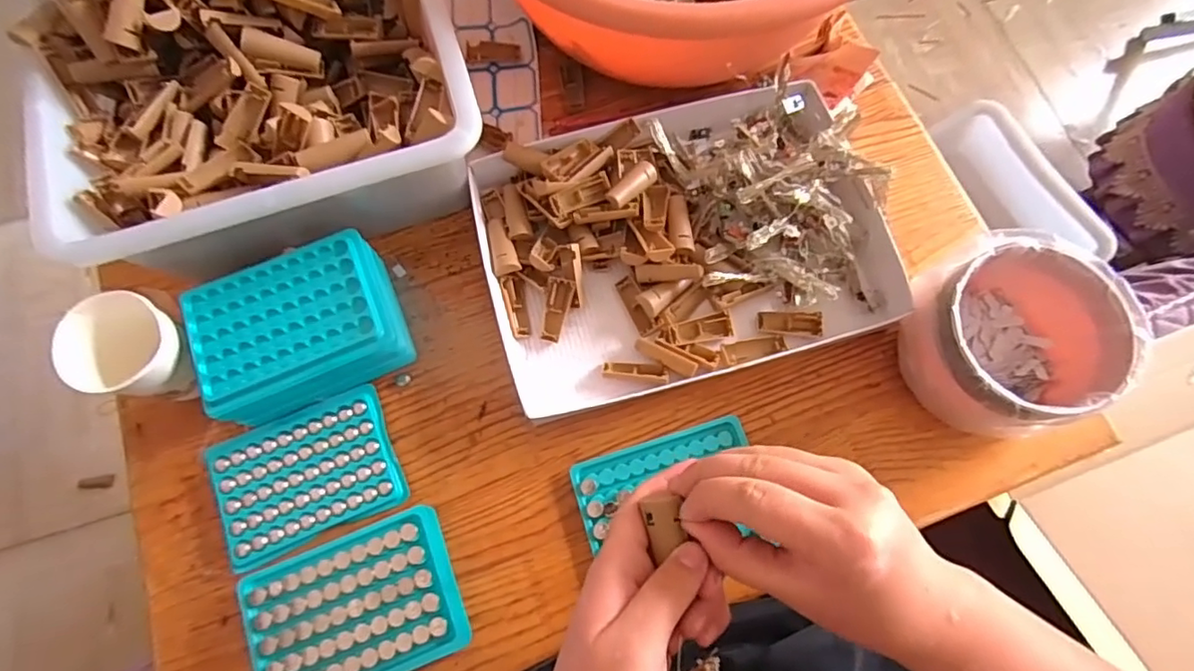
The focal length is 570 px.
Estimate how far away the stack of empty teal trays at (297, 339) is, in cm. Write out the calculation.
Edge pixels: (194, 368), (395, 291)
Physical span ≈ 15.7 cm
Apparent span = √((395 − 194)² + (368 − 291)²) = 215 px
Distance = focal length × physical span ÷ apparent span = 570 × 15.7 ÷ 215 = 41.6 cm
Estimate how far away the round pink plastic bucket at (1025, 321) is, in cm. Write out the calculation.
Edge pixels: (898, 332), (1153, 334)
Physical span ≈ 17.7 cm
Apparent span = √((1153 − 898)² + (334 − 332)²) = 255 px
Distance = focal length × physical span ÷ apparent span = 570 × 17.7 ÷ 255 = 39.6 cm
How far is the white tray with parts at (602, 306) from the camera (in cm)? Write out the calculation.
Edge pixels: (489, 296), (873, 194)
Physical span ≈ 31.1 cm
Apparent span = √((873 − 489)² + (296 − 194)²) = 397 px
Distance = focal length × physical span ÷ apparent span = 570 × 31.1 ÷ 397 = 44.7 cm
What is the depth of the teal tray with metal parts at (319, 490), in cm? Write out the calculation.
Edge pixels: (218, 513), (392, 443)
Physical span ≈ 13.6 cm
Apparent span = √((392 − 218)² + (513 − 443)²) = 188 px
Distance = focal length × physical span ÷ apparent span = 570 × 13.6 ÷ 188 = 41.2 cm
